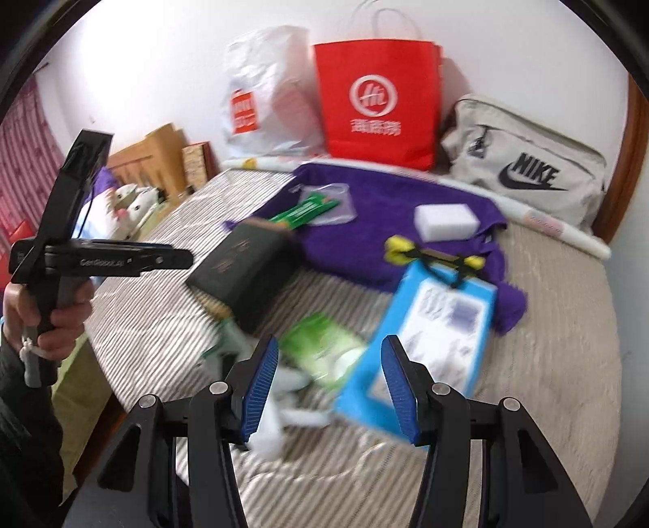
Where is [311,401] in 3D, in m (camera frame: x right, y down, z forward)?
(-0.017, 0.117, 0.213)

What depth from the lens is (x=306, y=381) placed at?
219 mm

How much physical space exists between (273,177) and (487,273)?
45.3 cm

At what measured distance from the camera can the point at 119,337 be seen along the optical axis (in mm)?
275

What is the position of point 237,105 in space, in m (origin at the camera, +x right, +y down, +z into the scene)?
(-0.203, -0.378, 0.432)

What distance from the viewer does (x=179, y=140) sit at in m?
0.784

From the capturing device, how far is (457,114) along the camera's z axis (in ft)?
1.132

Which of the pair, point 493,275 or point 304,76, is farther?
point 304,76

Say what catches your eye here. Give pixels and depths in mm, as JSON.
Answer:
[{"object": "green tissue pack", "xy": [324, 349], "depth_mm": 220}, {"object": "blue box", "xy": [429, 345], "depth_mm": 174}, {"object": "purple towel", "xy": [365, 211], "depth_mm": 377}, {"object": "white Miniso bag", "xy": [264, 97], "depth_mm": 396}, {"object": "dark green book", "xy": [243, 272], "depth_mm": 241}, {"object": "grey Nike bag", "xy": [523, 162], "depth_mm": 295}]

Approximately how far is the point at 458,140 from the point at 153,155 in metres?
1.106

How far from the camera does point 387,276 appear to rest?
10.41 inches

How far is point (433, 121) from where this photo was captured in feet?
1.187

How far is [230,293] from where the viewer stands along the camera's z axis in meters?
0.226

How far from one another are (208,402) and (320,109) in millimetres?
593

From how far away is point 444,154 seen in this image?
1.439 feet

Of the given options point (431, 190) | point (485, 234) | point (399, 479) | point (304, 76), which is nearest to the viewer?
point (399, 479)

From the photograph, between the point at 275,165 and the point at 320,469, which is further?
the point at 275,165

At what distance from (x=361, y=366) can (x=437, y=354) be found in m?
0.059
